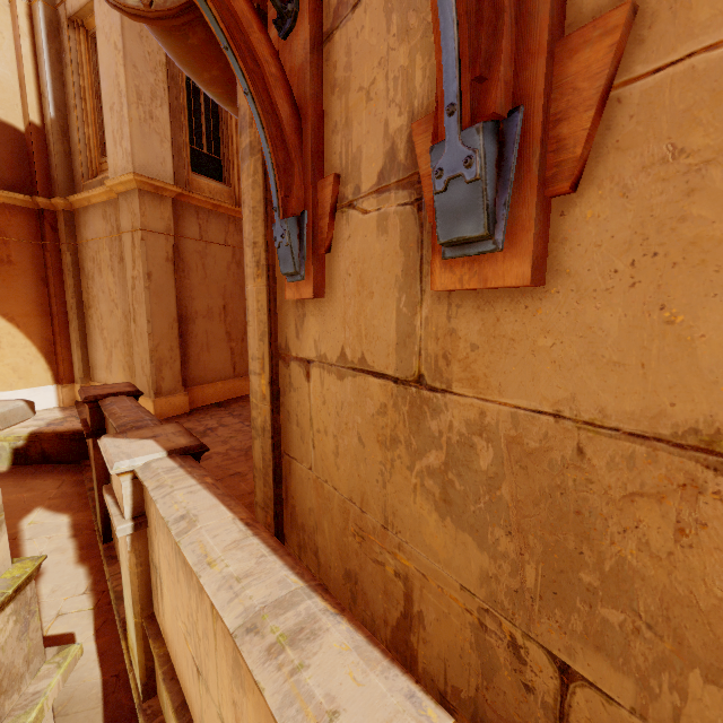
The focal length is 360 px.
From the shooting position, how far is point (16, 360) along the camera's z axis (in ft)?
25.9

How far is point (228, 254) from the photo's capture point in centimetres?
870

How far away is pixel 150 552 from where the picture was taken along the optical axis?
246 cm

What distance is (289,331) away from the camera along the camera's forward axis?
204 cm

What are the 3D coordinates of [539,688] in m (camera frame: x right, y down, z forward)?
(0.47, 0.87, 0.96)

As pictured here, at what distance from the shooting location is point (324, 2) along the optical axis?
1.51 metres

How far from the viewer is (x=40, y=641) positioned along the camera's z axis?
114 inches

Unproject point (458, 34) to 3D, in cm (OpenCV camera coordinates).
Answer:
(21, -73, 80)

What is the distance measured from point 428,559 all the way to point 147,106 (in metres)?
8.65

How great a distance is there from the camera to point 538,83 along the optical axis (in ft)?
2.54

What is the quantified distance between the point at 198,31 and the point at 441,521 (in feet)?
9.67

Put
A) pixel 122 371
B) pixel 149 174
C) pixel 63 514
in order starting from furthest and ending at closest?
pixel 122 371 → pixel 149 174 → pixel 63 514

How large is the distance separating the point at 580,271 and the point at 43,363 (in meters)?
10.8

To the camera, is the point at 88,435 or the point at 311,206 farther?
the point at 88,435

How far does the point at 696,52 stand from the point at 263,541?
6.27 ft

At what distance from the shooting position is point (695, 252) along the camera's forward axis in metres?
0.64

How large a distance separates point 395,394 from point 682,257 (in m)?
0.88

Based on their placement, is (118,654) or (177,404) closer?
(118,654)

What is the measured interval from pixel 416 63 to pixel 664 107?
767mm

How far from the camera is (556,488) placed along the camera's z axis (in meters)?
0.88

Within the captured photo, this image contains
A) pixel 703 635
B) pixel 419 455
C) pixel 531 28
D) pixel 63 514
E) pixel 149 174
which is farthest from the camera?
pixel 149 174

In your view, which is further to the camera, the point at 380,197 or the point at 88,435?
the point at 88,435

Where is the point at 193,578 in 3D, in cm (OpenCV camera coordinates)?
(-75, 97, 162)
